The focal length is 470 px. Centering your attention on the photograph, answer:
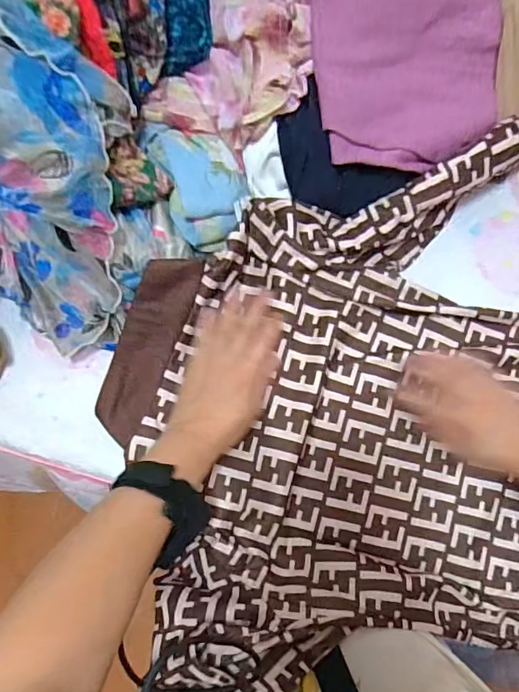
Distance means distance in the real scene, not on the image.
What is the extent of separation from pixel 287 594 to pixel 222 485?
13.4 centimetres

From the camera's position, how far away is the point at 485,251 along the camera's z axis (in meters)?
0.558

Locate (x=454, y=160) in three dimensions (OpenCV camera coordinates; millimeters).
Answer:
(211, -183, 511)

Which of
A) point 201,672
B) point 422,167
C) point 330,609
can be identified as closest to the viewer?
point 201,672

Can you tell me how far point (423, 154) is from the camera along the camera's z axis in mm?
515

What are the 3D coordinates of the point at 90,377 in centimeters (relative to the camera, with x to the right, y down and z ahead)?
(-17.3, 4.6, 55.3)

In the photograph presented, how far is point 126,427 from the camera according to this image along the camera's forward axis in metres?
0.513

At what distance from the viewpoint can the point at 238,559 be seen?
1.459ft

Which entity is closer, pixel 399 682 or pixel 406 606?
pixel 399 682

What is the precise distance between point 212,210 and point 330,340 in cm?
17.7

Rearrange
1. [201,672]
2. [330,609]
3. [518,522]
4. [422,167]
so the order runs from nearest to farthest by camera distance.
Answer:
1. [201,672]
2. [330,609]
3. [518,522]
4. [422,167]

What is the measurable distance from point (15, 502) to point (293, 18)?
1.044 metres

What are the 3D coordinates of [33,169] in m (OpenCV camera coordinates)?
(-0.171, -0.128, 0.461)

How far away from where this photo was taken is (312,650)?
392 mm

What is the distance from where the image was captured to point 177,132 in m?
0.553

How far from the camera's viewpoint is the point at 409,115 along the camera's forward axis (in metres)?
0.520

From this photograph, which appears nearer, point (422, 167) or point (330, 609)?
point (330, 609)

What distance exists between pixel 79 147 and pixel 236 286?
17.5cm

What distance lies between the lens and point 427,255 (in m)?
0.557

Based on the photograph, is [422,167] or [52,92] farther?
[422,167]

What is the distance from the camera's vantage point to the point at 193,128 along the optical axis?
0.551 metres

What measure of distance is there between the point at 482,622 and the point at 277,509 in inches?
10.39

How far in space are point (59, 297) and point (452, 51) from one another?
468mm
